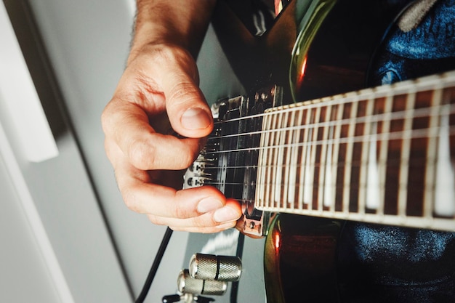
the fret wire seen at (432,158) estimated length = 0.052 metres
